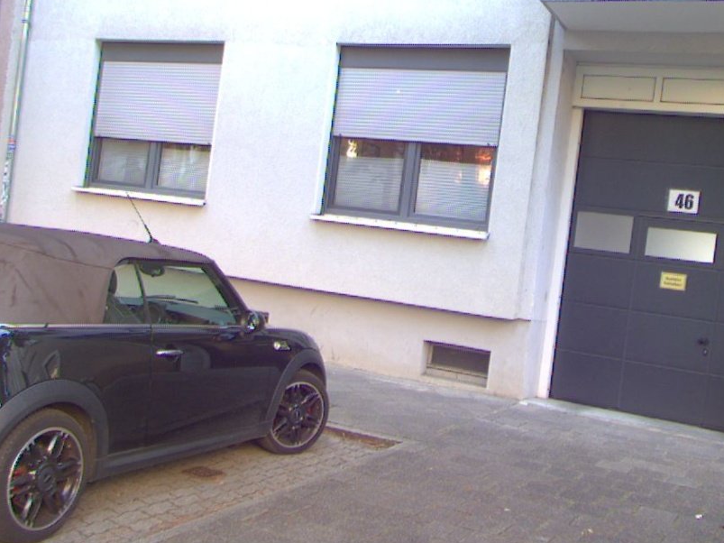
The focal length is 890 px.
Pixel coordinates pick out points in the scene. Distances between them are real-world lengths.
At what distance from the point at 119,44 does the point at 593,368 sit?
7302 mm

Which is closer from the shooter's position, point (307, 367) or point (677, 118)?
point (307, 367)

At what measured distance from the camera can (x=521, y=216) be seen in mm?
8974

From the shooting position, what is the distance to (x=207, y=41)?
36.4 feet

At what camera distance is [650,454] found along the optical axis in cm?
726

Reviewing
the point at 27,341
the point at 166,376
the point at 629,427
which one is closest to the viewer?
the point at 27,341

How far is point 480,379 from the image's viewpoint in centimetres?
941

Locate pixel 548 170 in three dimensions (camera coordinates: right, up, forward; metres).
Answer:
(1.91, 0.99, 8.93)

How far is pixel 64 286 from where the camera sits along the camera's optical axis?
4.61 meters

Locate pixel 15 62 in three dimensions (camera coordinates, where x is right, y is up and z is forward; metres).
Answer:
(-4.72, 2.76, 12.70)

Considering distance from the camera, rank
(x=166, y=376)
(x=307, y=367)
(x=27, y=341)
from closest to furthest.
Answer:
1. (x=27, y=341)
2. (x=166, y=376)
3. (x=307, y=367)

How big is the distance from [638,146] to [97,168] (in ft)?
23.1

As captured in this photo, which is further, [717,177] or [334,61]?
[334,61]

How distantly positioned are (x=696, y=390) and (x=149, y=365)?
5871mm

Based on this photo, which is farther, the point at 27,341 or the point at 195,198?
the point at 195,198

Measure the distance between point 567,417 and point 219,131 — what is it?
5.31m

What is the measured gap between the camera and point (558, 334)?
9.41 meters

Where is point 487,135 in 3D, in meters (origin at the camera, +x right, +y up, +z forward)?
(1.33, 1.38, 9.31)

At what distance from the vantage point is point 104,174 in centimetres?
1213

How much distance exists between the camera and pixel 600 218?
9.33m

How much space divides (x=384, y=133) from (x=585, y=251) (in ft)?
8.34

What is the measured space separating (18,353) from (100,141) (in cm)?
842

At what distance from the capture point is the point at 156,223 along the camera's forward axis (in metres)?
11.3
